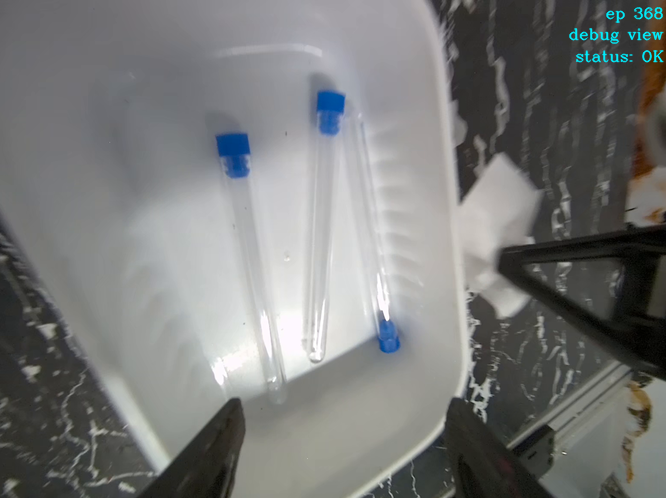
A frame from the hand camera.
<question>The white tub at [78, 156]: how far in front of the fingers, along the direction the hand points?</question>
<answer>Roughly 72 millimeters ahead of the tips.</answer>
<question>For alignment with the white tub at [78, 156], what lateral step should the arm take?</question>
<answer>My estimate is 121 millimeters to the left.</answer>
